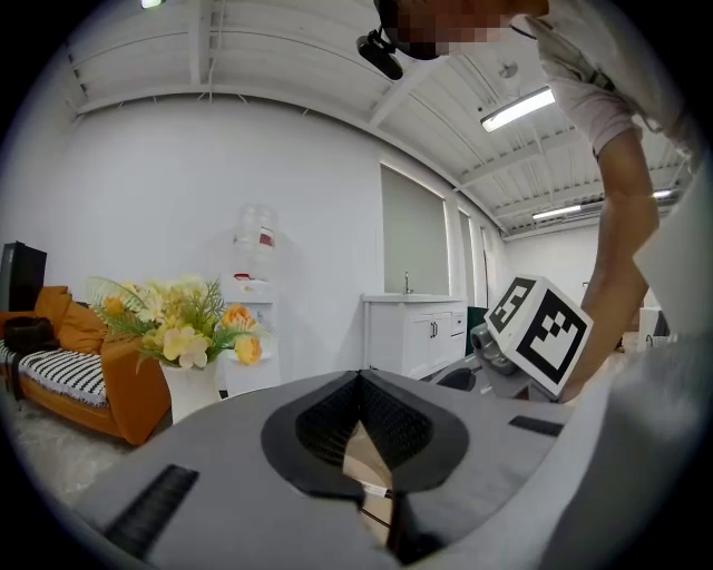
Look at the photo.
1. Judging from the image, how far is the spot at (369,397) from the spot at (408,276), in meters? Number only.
1.87
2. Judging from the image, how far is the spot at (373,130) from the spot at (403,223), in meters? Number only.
1.21
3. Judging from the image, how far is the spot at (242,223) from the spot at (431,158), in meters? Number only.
2.71
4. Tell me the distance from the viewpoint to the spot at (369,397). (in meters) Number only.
0.09
